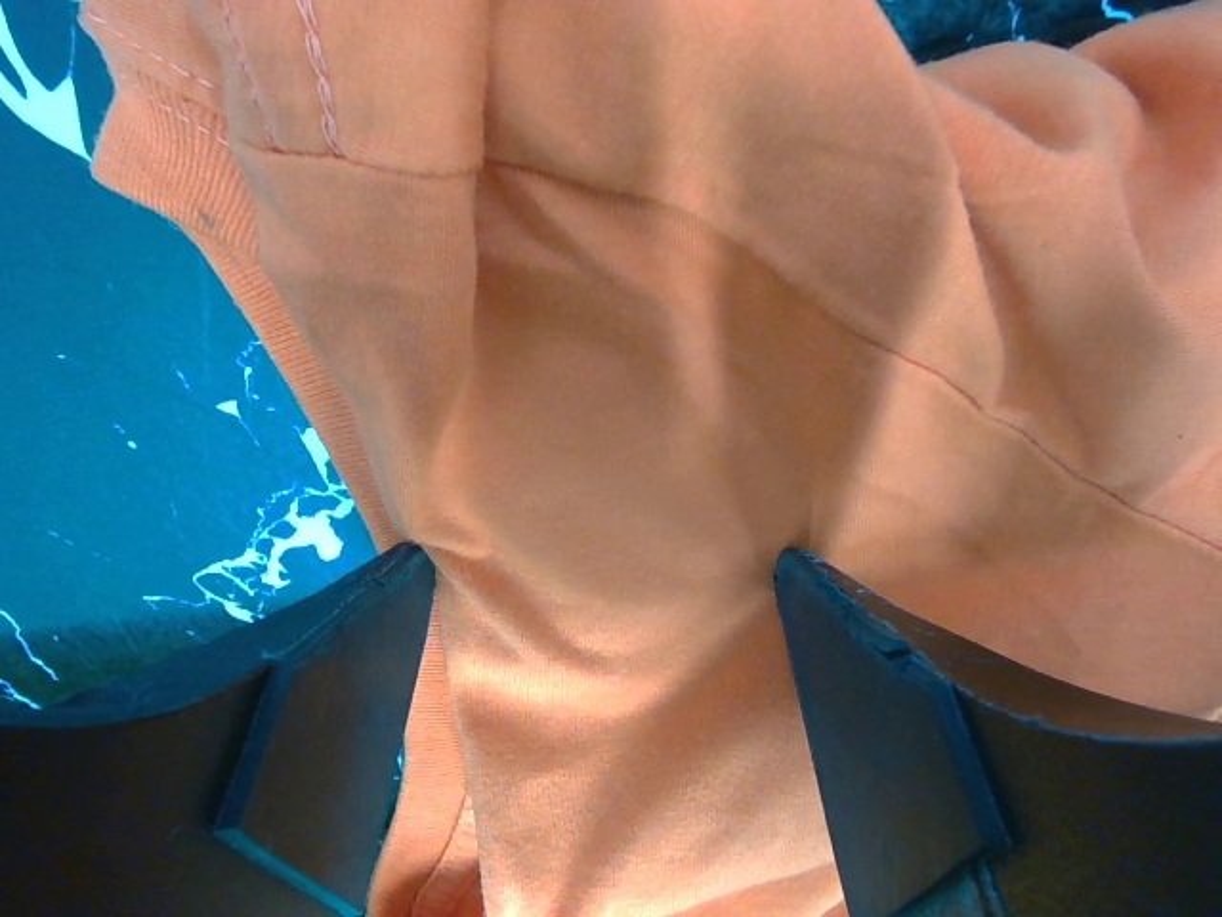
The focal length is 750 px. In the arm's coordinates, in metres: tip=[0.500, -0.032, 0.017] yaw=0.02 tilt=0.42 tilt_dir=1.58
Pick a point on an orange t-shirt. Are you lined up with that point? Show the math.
Orange t-shirt: pixel (638, 297)
Where the gripper would land: (604, 562)
Offset right in the picture ≈ 0.005 m
Offset up in the picture ≈ 0.056 m
Picture right, in the arm's axes = (cos(yaw), sin(yaw)) = (cos(0.02), sin(0.02)) = (1.000, 0.020)
Picture up, in the arm's axes = (-sin(yaw), cos(yaw)) = (-0.020, 1.000)
Move = offset right × picture right + offset up × picture up = 0.005 × (1.000, 0.020) + 0.056 × (-0.020, 1.000) = (0.004, 0.056) m
Target = tip + move = (0.500, -0.032) + (0.004, 0.056) = (0.504, 0.024) m
Length of the move = √(0.004² + 0.056²) = 0.056 m
Lined up (within 0.02 m)? 0.056 ≥ 0.02, so no
